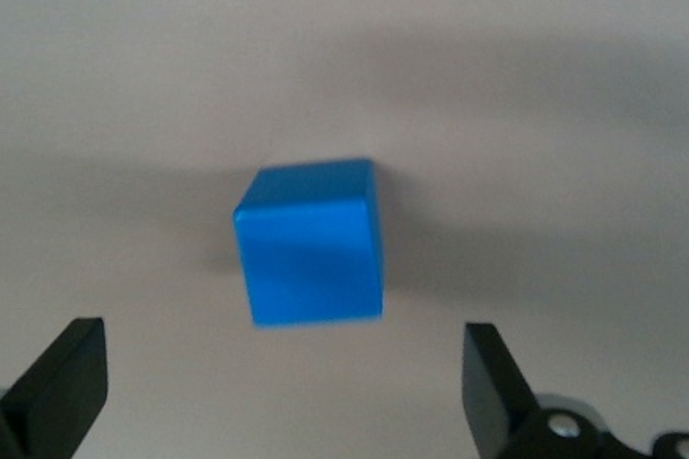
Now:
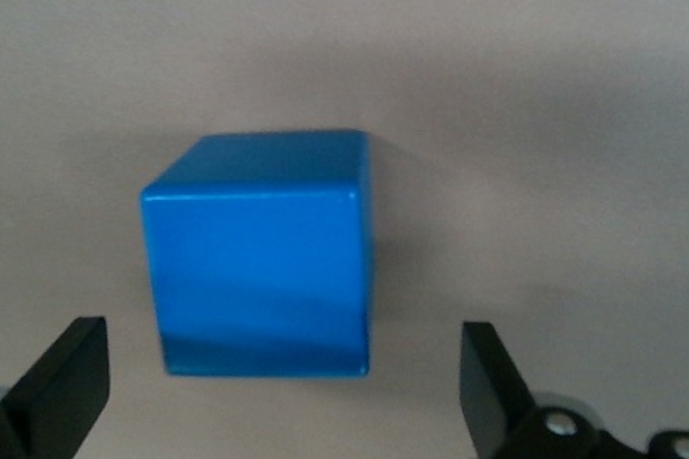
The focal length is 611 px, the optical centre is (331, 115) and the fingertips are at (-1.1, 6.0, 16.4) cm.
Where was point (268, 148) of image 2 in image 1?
[305, 176]
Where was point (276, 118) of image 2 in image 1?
[306, 152]
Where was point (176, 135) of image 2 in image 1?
[242, 168]
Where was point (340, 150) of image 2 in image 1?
[353, 174]
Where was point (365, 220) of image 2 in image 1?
[374, 225]
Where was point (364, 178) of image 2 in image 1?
[370, 194]
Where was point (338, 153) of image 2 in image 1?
[353, 176]
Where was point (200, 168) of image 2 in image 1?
[265, 193]
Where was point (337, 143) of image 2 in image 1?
[351, 169]
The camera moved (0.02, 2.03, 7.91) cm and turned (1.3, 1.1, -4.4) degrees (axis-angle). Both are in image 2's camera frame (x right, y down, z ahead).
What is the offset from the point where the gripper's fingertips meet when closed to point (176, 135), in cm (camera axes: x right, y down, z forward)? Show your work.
Same point in image 1: (242, 168)
Lens distortion: small
With the camera's turn undone = (242, 168) rotated by (-1.3, -1.1, 4.4) degrees = (225, 175)
Disparity in x = 225 − 176 = 49 px
Pixels from centre = 225 − 331 = -106 px
Depth = (focal length × move right − pixels from centre × move ahead) / disparity = (611 × 0.02 − (-106) × 7.91) / 49 = (12.22 − (-838.46)) / 49 = 850.68 / 49 = 17.4 cm
Right of the camera = (x − centre x) × depth / focal length = (176 − 331) × 17.4 / 611 = -4.4 cm
Down from the camera = (y − centre y) × depth / focal length = (135 − 115) × 17.4 / 611 = 0.6 cm
Offset = (right, down, depth) − fingertips = (-4.4, 0.6, 17.4) − (-1.1, 6.0, 16.4) = (-3.3, -5.4, 1.0) cm
Would the fingertips close on that exact spot? no
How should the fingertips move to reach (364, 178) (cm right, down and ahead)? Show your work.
Same point in image 1: (370, 194)
Lens distortion: small
With the camera's turn undone = (370, 194) rotated by (-1.3, -1.1, 4.4) degrees = (352, 210)
Disparity in y = 210 − 178 = 32 px
Pixels from centre = 210 − 115 = 95 px
Depth = (focal length × move down − pixels from centre × move ahead) / disparity = (611 × 2.03 − 95 × 7.91) / 32 = (1240.33 − 751.45) / 32 = 488.88 / 32 = 15.3 cm
Right of the camera = (x − centre x) × depth / focal length = (364 − 331) × 15.3 / 611 = 0.8 cm
Down from the camera = (y − centre y) × depth / focal length = (178 − 115) × 15.3 / 611 = 1.6 cm
Offset = (right, down, depth) − fingertips = (0.8, 1.6, 15.3) − (-1.1, 6.0, 16.4) = (1.9, -4.4, -1.1) cm
Would the fingertips close on that exact spot? no
